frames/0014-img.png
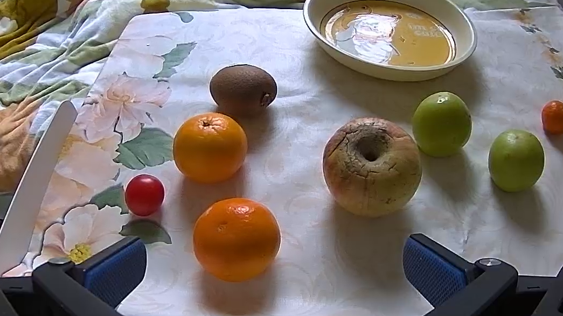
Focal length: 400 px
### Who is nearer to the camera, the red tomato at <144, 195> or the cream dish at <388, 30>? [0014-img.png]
the red tomato

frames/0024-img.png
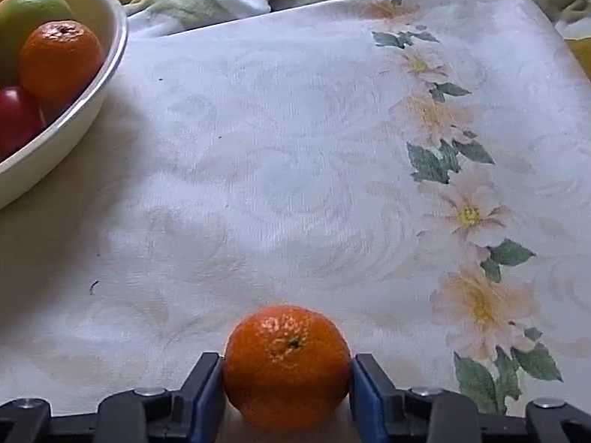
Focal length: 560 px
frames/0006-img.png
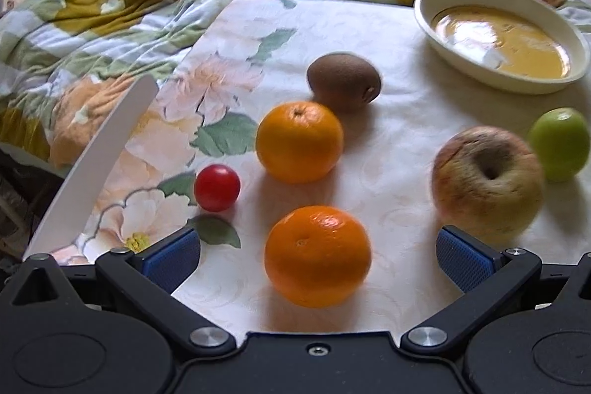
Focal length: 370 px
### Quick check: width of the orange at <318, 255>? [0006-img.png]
5.7 cm

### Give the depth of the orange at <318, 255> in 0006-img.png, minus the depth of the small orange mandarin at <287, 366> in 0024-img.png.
5.3 cm

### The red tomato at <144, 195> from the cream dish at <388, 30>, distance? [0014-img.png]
32.8 cm

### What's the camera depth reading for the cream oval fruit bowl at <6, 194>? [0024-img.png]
19.2 cm

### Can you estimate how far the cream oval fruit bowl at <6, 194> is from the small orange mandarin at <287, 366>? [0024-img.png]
13.2 cm

